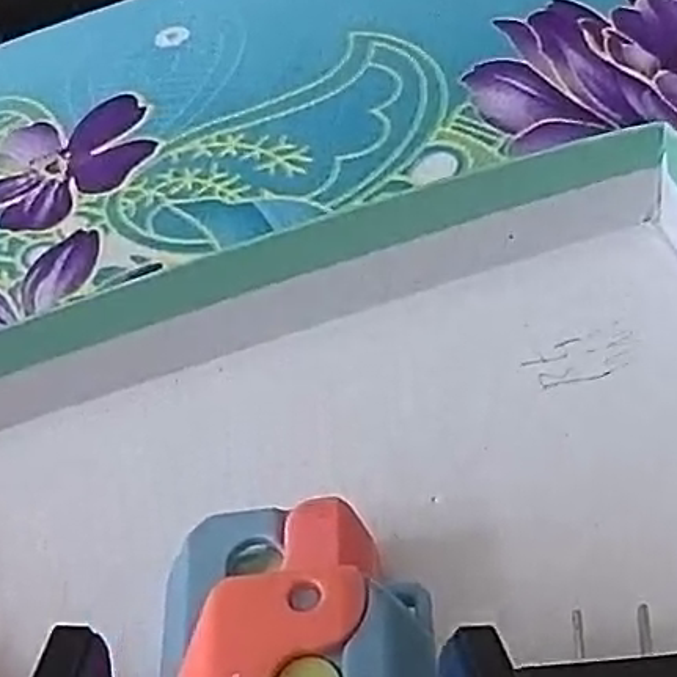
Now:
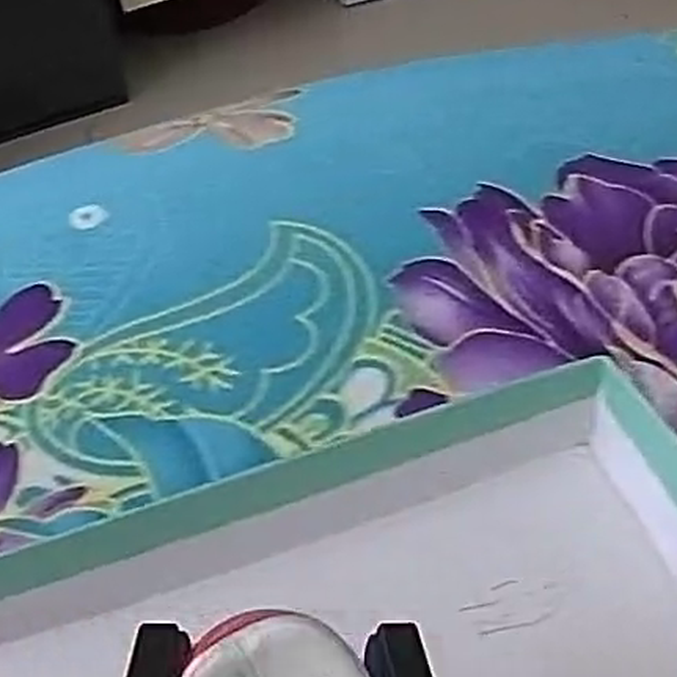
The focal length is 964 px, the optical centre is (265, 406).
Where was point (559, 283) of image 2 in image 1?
[629, 81]
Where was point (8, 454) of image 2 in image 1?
[87, 240]
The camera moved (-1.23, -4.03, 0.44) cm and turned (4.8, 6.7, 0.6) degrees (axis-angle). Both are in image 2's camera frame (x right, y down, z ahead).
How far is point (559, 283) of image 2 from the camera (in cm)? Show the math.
Same point in image 1: (629, 81)
Lens distortion: too large to triangulate
Depth ≈ 28.7 cm
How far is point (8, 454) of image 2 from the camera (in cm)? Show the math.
Same point in image 1: (87, 240)
Lens distortion: too large to triangulate
Depth ≈ 27.9 cm
